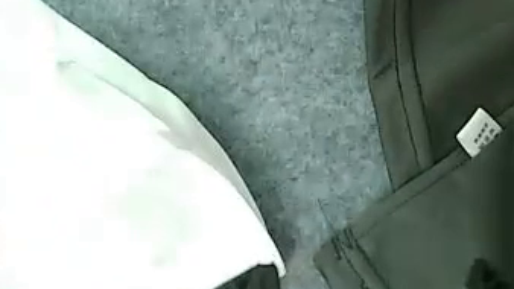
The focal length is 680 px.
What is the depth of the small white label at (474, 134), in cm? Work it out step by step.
True span: about 1.5 cm
Edge pixels: (462, 147), (492, 118)
Apparent span = sqrt((492 - 462)^2 + (147 - 118)^2) = 42 px
Distance = focal length * true span / apparent span = 680 * 1.5 / 42 = 24.3 cm
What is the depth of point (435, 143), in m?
0.260
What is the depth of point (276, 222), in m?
0.265
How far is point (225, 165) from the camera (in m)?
0.247
